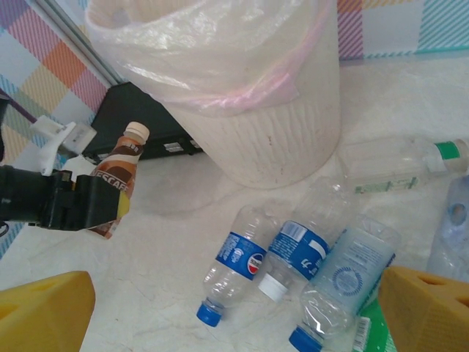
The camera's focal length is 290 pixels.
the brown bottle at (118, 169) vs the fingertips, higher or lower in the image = higher
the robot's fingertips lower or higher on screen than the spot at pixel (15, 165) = lower
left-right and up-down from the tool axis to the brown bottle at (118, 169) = left 14.8 cm, down 8.2 cm
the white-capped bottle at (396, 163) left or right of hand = right
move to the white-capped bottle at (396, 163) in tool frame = right 20.0 cm, down 6.7 cm, forward 25.4 cm
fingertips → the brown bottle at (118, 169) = 31.7 cm
